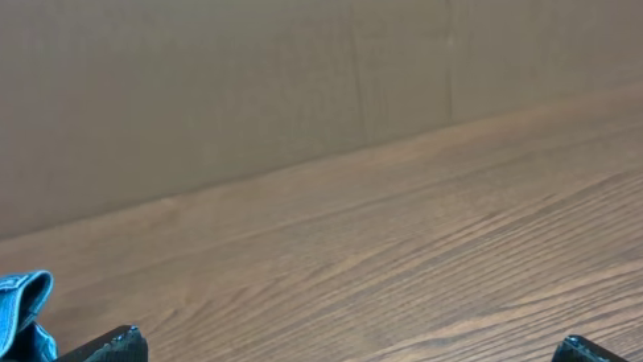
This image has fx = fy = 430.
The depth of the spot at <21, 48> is 50.8 cm.
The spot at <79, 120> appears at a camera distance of 55.2 cm.
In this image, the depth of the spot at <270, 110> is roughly 60.1 cm.
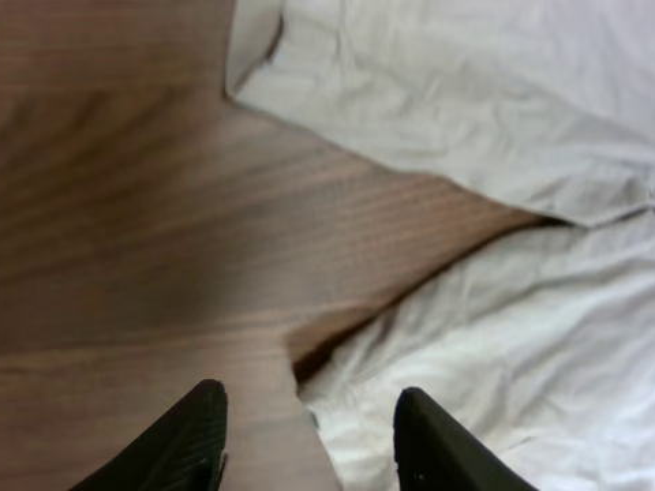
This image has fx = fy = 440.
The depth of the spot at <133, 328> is 23.3 cm.
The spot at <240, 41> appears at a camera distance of 20.2 cm.
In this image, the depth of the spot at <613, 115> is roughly 25.1 cm.
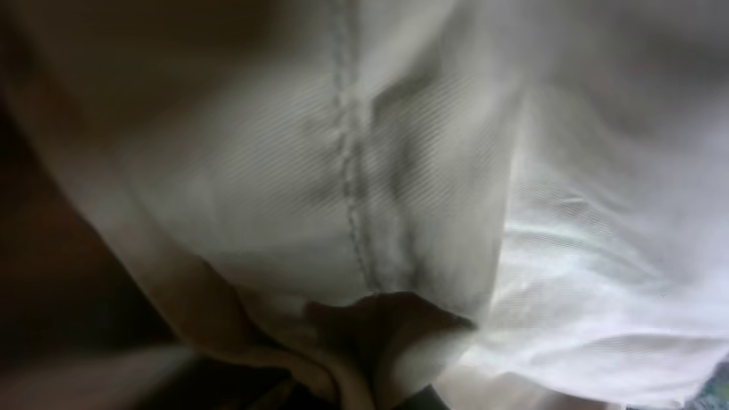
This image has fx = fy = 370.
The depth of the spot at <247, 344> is 9.2 cm.
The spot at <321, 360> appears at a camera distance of 6.9 cm.
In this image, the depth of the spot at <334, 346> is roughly 7.6 cm.
